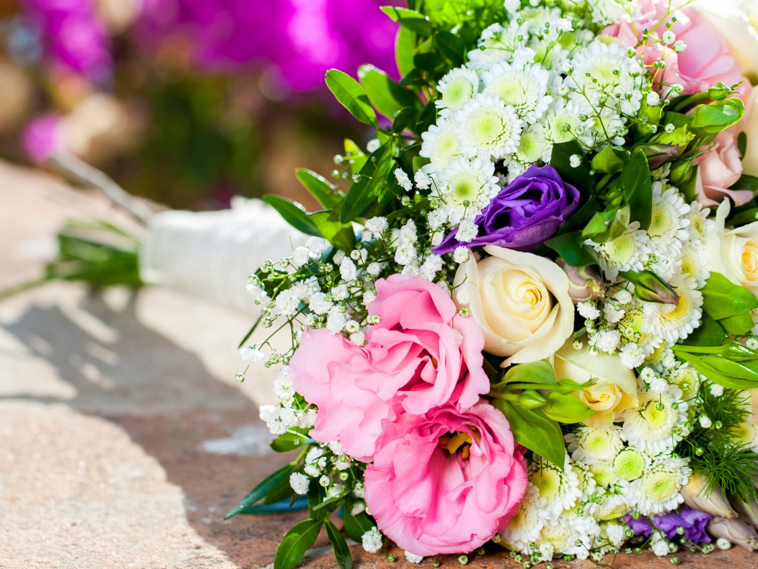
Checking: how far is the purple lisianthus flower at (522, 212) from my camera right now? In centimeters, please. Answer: 49.1 cm
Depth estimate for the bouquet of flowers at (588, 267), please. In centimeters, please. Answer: 50.4 cm
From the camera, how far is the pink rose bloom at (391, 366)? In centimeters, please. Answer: 49.4 cm
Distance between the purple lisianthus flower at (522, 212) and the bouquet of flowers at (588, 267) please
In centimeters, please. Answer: 3.2 cm
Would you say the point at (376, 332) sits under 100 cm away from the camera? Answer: yes
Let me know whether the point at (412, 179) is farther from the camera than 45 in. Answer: no
